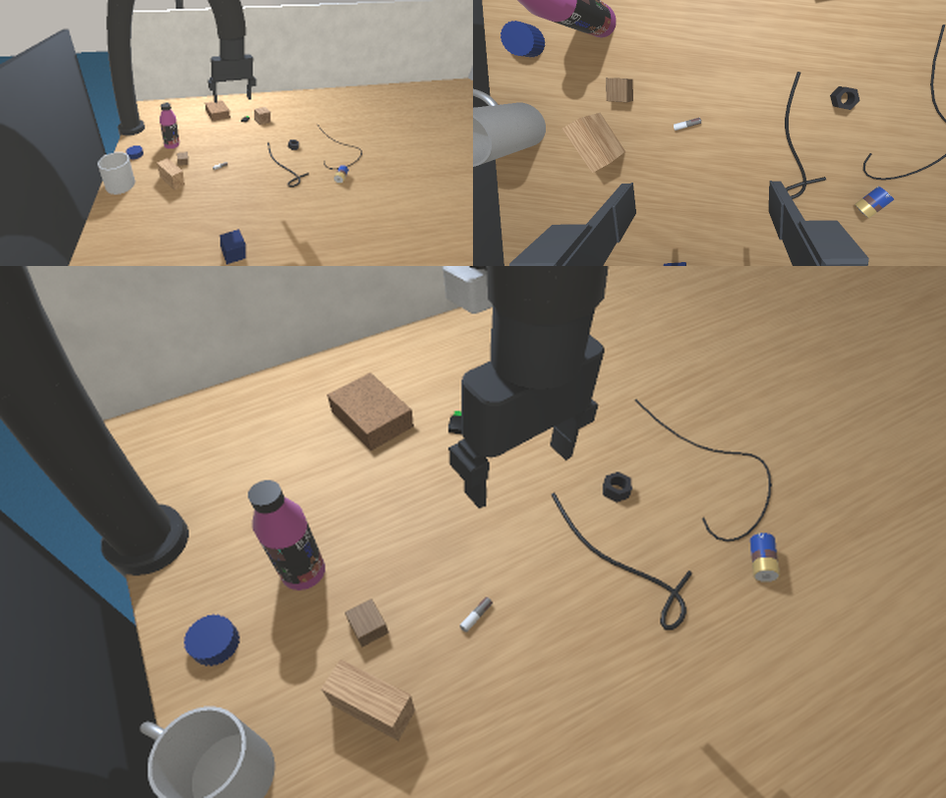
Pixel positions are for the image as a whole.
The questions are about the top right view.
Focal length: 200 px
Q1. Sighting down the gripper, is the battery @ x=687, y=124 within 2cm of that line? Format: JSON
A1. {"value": false}

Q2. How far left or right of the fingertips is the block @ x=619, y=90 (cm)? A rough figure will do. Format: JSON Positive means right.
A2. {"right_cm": -14}

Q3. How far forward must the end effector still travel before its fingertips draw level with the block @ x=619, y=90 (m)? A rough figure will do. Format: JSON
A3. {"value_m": 0.19}

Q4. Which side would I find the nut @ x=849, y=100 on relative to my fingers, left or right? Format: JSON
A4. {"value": "right"}

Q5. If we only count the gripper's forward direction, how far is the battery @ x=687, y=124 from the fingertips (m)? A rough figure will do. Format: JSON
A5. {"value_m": 0.20}

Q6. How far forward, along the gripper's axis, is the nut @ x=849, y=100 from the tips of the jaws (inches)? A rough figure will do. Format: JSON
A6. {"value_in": 8}

